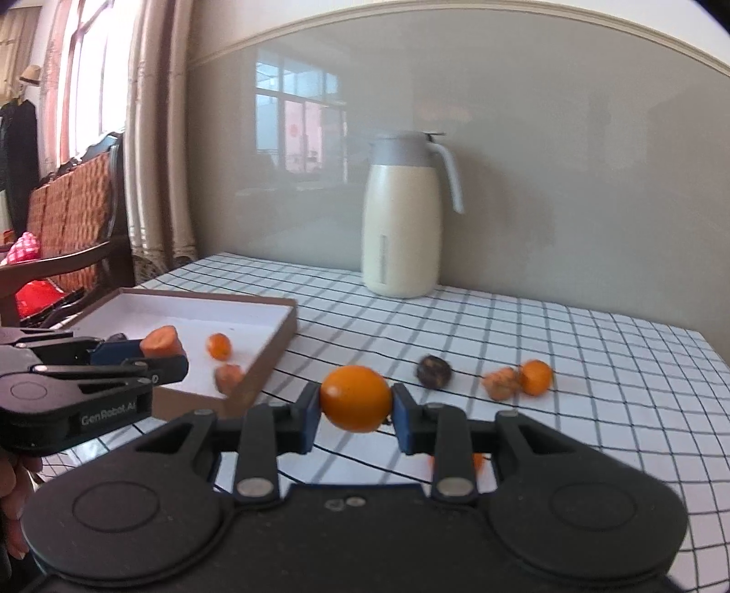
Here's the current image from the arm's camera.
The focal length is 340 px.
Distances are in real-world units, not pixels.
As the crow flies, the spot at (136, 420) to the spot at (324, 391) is nine centimetres.
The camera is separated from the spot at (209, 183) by seventy-nine centimetres.
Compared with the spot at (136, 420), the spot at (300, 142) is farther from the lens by fifty-two centimetres.
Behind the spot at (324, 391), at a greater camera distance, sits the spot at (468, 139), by thirty-nine centimetres.
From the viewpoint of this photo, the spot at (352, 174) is sixty-three centimetres away.
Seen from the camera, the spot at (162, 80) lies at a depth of sixty-two centimetres.
